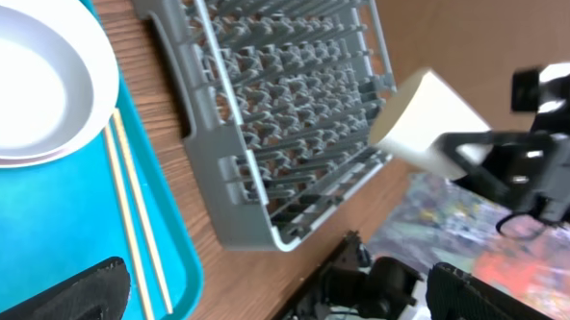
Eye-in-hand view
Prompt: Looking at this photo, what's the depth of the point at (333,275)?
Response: I'd estimate 54.5 centimetres.

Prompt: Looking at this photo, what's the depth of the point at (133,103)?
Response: I'd estimate 34.2 centimetres.

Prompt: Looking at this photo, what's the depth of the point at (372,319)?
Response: I'd estimate 48.8 centimetres.

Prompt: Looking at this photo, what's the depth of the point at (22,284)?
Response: I'd estimate 26.3 centimetres.

